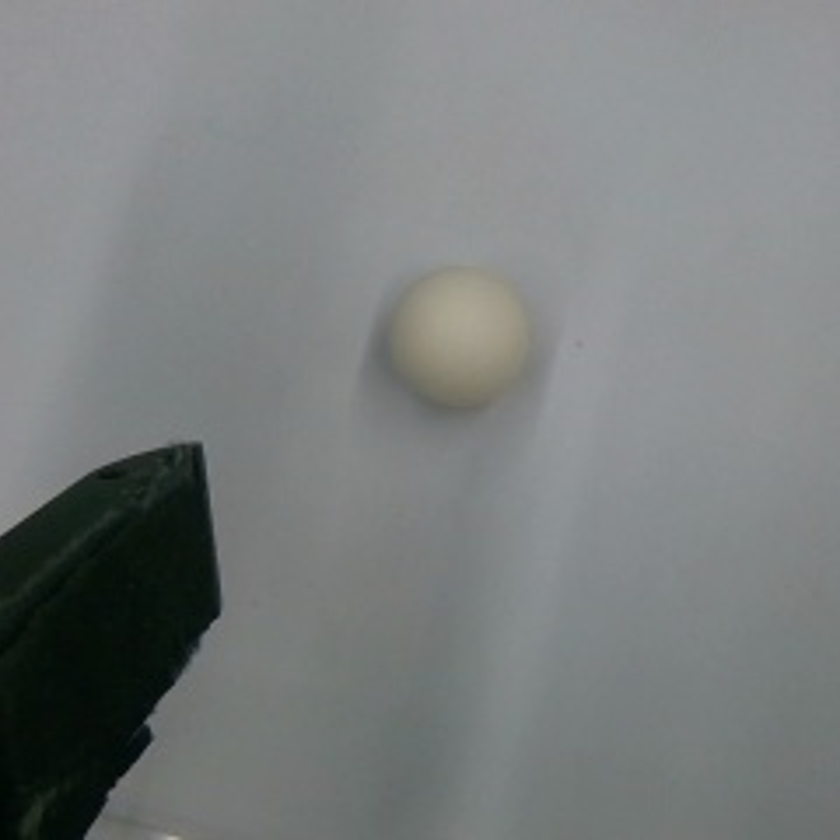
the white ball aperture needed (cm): 3.9
